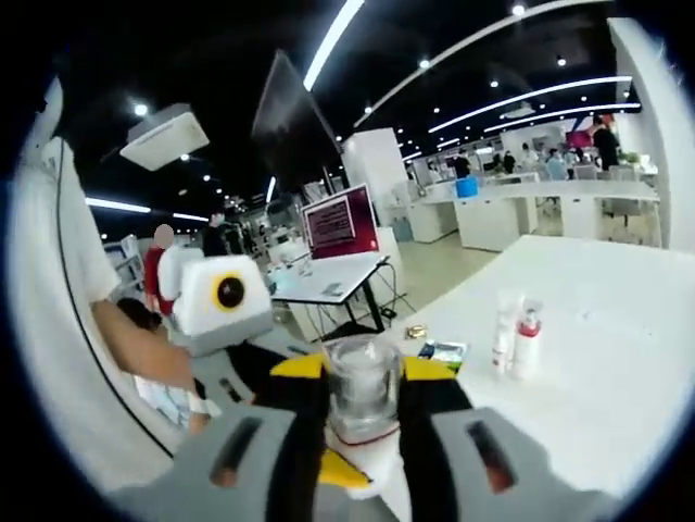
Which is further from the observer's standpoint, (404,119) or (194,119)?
(404,119)

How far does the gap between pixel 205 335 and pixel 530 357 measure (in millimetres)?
459

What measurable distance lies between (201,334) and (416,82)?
13.281 feet

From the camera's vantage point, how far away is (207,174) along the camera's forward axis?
3.626 meters

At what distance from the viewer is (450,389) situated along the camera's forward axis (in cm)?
7.1

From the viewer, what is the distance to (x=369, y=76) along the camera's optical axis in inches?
98.69

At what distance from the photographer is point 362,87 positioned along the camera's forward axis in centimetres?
277.5

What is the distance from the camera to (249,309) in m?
0.143

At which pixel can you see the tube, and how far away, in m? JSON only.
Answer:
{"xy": [501, 332], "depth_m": 0.335}

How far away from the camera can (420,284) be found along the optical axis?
2543 mm

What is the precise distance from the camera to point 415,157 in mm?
5321

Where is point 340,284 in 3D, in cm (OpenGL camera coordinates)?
(-6.1, -8.6, -65.1)

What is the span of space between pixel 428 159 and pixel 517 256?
5129mm

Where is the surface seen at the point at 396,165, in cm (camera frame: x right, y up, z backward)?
(77.1, 193.0, -465.3)

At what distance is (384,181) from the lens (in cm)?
458.4

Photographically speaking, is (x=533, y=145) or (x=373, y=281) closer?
(x=373, y=281)

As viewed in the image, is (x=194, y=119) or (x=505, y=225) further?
(x=505, y=225)

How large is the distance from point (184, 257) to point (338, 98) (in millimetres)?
3781

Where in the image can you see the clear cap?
[361,382]
